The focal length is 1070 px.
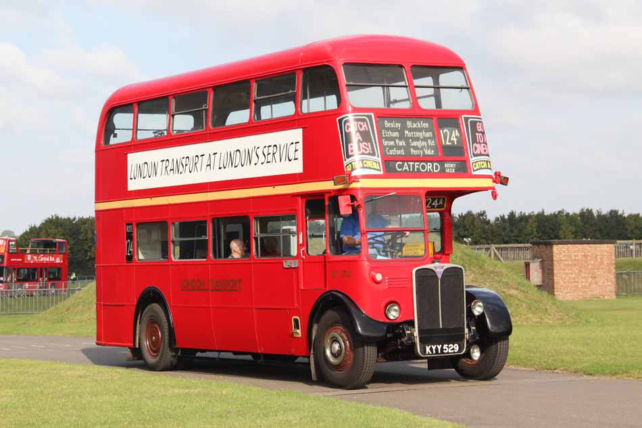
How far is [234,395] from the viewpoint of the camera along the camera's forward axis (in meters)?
12.8

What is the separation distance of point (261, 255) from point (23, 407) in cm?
518

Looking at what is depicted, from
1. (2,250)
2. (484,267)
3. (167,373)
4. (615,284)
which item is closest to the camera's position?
(167,373)

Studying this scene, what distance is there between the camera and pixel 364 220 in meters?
14.5

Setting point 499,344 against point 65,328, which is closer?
point 499,344

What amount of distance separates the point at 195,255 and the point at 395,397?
5.50 metres

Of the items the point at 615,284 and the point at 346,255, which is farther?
the point at 615,284

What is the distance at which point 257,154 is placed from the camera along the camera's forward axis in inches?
639

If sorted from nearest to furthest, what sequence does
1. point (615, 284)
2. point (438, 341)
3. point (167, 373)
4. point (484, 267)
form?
point (438, 341), point (167, 373), point (484, 267), point (615, 284)

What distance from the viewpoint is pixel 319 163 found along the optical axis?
49.4 ft

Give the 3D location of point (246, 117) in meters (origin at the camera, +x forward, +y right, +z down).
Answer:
(16.52, -1.15, -1.49)

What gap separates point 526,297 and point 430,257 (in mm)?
15388

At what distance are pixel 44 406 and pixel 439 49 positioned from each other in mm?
7611

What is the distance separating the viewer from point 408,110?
585 inches

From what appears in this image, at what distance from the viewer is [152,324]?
18688 millimetres

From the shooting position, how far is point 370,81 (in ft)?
48.8

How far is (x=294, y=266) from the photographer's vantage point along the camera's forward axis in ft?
51.1

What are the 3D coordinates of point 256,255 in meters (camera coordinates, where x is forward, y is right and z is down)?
(16.42, -0.99, 0.63)

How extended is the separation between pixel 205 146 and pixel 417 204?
418cm

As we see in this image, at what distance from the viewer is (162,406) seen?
468 inches

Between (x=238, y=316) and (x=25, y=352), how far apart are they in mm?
8484

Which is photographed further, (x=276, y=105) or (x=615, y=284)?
(x=615, y=284)

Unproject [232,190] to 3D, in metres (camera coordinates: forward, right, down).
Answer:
(16.84, -1.39, -0.37)
